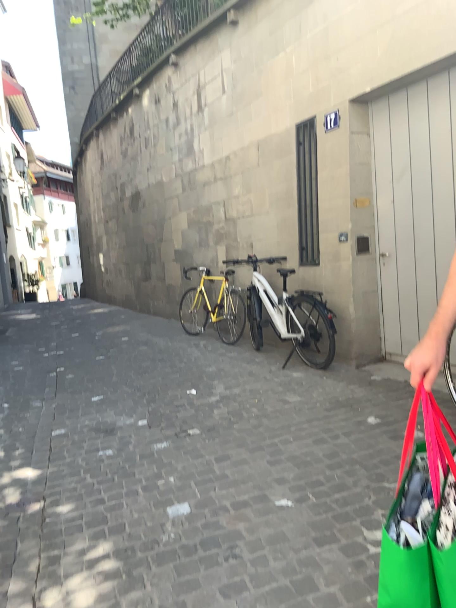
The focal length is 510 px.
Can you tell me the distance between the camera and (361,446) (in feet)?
9.73

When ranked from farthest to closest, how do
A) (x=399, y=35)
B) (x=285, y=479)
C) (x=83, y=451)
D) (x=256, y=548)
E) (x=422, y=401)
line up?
(x=399, y=35) → (x=83, y=451) → (x=285, y=479) → (x=256, y=548) → (x=422, y=401)

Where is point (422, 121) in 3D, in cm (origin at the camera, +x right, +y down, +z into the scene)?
(154, -144, 403)

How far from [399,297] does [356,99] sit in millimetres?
1787

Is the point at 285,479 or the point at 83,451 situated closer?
the point at 285,479

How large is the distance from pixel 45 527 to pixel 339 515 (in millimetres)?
1409

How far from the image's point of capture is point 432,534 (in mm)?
1259

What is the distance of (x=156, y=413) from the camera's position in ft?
13.0

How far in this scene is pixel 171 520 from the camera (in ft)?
7.85

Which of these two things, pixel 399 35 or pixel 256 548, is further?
pixel 399 35

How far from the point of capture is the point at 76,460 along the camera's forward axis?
3215 millimetres

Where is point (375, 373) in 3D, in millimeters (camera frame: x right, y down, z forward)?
(1291, 623, 4477)

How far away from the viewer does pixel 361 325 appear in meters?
4.71

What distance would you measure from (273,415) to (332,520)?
4.64 feet

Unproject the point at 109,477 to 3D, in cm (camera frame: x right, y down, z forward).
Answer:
(-69, 101, 293)

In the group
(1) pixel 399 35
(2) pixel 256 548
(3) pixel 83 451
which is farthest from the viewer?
(1) pixel 399 35

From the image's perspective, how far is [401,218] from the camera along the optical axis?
4.39 metres

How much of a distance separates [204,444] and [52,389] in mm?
2264

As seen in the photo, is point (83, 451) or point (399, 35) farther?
point (399, 35)

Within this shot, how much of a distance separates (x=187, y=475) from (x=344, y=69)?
145 inches

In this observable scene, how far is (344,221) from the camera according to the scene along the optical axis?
4.60 metres

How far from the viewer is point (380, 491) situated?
7.98 ft

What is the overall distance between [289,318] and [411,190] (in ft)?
5.23
